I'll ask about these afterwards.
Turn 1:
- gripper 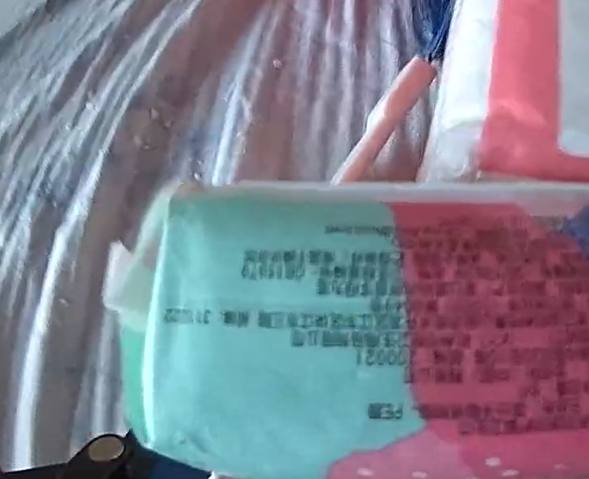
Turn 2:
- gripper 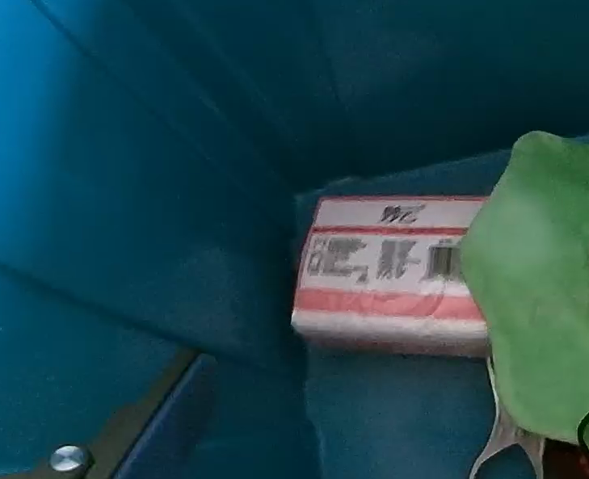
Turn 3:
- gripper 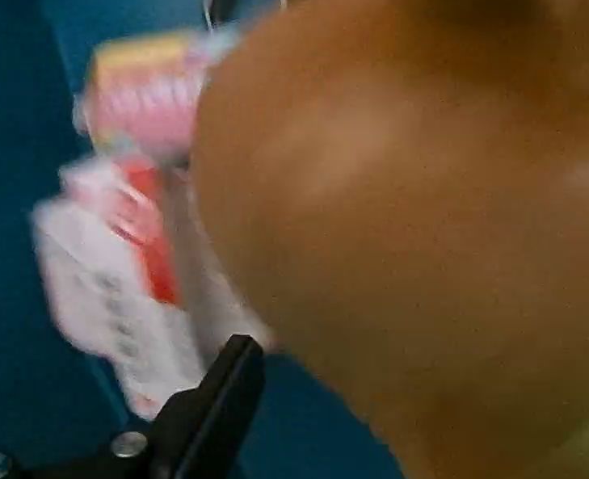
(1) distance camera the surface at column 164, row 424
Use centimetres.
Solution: 9
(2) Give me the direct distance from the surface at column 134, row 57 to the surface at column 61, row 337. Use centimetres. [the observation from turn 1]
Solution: 13
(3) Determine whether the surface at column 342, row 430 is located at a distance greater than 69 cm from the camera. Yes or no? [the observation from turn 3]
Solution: No
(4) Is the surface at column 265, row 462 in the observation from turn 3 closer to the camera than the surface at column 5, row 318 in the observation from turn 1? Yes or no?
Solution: No
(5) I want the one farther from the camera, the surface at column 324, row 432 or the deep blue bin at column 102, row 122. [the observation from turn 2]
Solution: surface at column 324, row 432
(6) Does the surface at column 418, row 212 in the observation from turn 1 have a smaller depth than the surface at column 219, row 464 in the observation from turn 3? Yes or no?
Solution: Yes
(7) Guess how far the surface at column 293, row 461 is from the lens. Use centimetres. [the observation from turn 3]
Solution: 29
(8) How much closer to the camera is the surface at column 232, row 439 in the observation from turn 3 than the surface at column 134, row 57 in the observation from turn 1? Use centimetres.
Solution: 12
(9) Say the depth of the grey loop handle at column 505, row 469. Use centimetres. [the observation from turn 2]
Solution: 25
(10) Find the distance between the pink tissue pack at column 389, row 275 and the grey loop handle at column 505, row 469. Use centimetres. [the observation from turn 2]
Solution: 13
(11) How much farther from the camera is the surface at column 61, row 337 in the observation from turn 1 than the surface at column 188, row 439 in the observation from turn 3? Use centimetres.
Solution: 6
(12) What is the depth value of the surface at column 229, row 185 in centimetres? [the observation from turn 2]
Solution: 27
